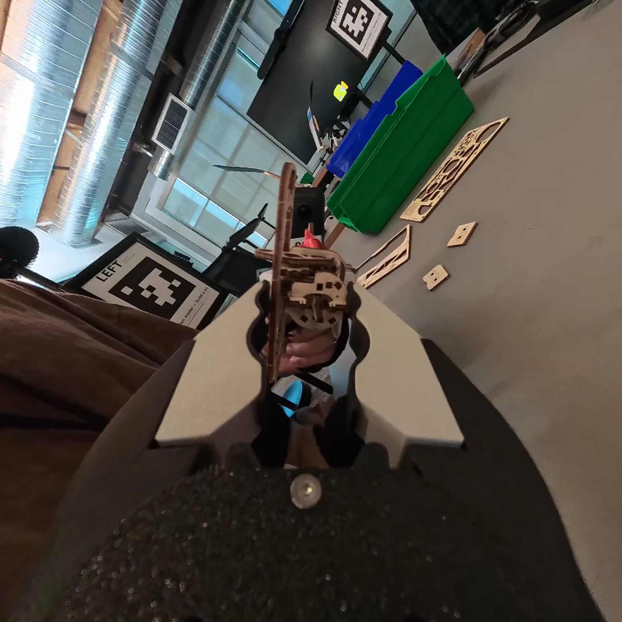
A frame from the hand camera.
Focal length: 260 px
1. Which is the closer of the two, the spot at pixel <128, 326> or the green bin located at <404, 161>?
the spot at pixel <128, 326>
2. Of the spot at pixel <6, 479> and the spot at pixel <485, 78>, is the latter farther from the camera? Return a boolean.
true
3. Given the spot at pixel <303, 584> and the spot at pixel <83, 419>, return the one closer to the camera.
the spot at pixel <303, 584>
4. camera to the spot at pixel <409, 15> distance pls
about 387.3 cm
